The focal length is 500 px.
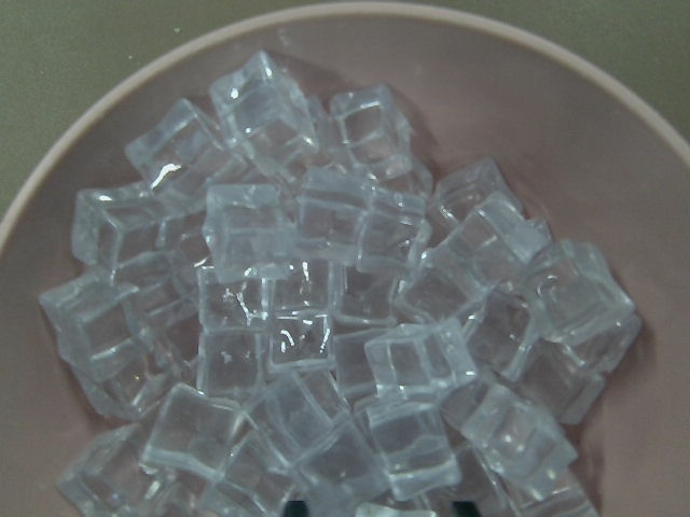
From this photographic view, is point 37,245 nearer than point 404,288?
Yes

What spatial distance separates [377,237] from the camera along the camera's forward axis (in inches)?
6.27

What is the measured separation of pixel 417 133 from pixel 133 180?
0.09 meters

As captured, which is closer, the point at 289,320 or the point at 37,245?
the point at 37,245

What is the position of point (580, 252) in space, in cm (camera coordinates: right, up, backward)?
(6.8, 0.3, -14.5)

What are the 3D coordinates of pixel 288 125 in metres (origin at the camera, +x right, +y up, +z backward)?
(-0.016, 0.038, -0.141)

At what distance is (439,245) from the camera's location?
16.1 cm

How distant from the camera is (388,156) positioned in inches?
6.22

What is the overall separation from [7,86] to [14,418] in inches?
6.84

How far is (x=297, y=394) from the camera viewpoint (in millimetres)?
153

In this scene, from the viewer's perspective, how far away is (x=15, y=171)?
229 millimetres

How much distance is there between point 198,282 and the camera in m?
0.15

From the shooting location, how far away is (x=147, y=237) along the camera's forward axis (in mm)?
143

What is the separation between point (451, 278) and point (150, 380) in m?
0.10

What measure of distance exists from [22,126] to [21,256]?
0.442ft

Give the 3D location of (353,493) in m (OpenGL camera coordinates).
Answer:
(0.002, -0.067, -0.145)

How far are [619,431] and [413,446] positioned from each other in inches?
2.70

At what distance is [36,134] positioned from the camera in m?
0.23

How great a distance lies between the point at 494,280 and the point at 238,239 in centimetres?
7.7

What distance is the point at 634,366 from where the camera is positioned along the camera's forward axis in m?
0.16
